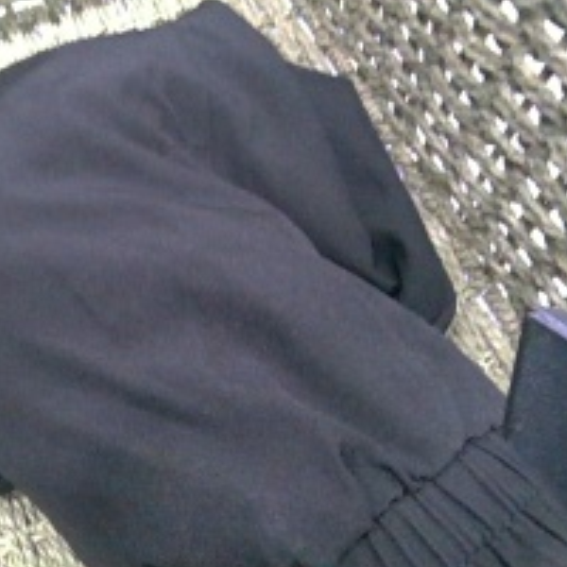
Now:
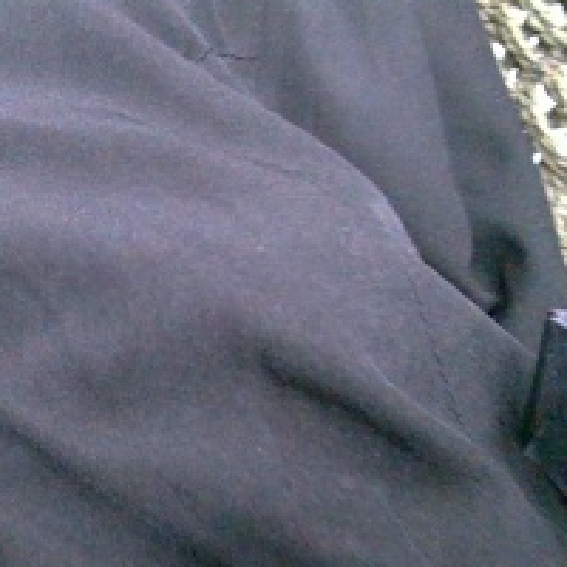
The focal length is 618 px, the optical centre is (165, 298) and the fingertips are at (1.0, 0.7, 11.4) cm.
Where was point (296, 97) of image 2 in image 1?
[232, 161]
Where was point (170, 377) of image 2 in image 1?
[173, 331]
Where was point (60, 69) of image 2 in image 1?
[83, 169]
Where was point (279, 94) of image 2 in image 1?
[221, 161]
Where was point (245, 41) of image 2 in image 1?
[199, 137]
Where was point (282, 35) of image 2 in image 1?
[223, 130]
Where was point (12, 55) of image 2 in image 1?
[55, 164]
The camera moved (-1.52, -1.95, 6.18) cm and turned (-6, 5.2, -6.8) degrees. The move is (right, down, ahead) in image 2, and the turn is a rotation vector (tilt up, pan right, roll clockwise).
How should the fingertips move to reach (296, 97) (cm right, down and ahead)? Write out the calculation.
In image 1: (232, 161)
Lens distortion: small
With the camera's turn undone = (232, 161) rotated by (6, -5.2, 6.8) degrees = (197, 98)
Parallax in x = 197 - 296 = -99 px
Pixels from centre = 197 - 165 = 32 px
Depth = (focal length * move right - pixels from centre * move ahead) / parallax = (618 * (-1.52) - 32 * 6.18) / (-99) = (-939.36 - 197.76) / (-99) = -1137.12 / (-99) = 11.5 cm
Right of the camera = (x - centre x) * depth / focal length = (296 - 165) * 11.5 / 618 = 2.4 cm
Down from the camera = (y - centre y) * depth / focal length = (97 - 298) * 11.5 / 618 = -3.7 cm
From the fingertips = (right, down, depth) - fingertips = (2.4, -3.7, 11.5) - (1.0, 0.7, 11.4) = (1.4, -4.4, 0.1) cm
Would the fingertips close on that exact spot? no
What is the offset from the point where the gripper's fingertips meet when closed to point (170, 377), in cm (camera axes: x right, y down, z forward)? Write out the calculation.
In image 1: (173, 331)
Lens distortion: small
With the camera's turn undone = (173, 331) rotated by (6, -5.2, 6.8) degrees = (117, 264)
Parallax in y = 264 - 377 = -113 px
Pixels from centre = 264 - 298 = -34 px
Depth = (focal length * move down - pixels from centre * move ahead) / parallax = (618 * (-1.95) - (-34) * 6.18) / (-113) = (-1205.1 - (-210.12)) / (-113) = -994.98 / (-113) = 8.8 cm
Right of the camera = (x - centre x) * depth / focal length = (170 - 165) * 8.8 / 618 = 0.1 cm
Down from the camera = (y - centre y) * depth / focal length = (377 - 298) * 8.8 / 618 = 1.1 cm
From the fingertips = (right, down, depth) - fingertips = (0.1, 1.1, 8.8) - (1.0, 0.7, 11.4) = (-0.9, 0.4, -2.6) cm
Would the fingertips close on that exact spot? maybe
